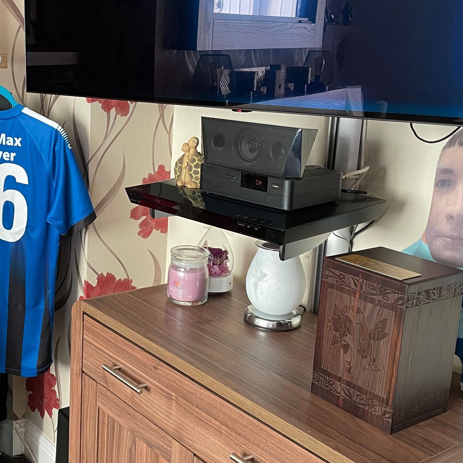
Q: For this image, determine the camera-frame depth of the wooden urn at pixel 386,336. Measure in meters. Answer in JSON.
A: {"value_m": 1.37}
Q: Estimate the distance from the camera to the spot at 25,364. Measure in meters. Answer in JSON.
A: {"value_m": 2.32}
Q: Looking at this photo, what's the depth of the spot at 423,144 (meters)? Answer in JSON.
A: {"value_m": 1.60}
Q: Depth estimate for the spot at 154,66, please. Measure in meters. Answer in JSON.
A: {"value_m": 1.66}
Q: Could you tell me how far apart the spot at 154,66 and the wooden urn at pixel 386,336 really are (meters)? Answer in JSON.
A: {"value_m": 0.65}
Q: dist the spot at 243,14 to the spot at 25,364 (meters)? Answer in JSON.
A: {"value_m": 1.20}
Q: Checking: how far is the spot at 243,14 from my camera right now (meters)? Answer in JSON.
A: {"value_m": 1.48}
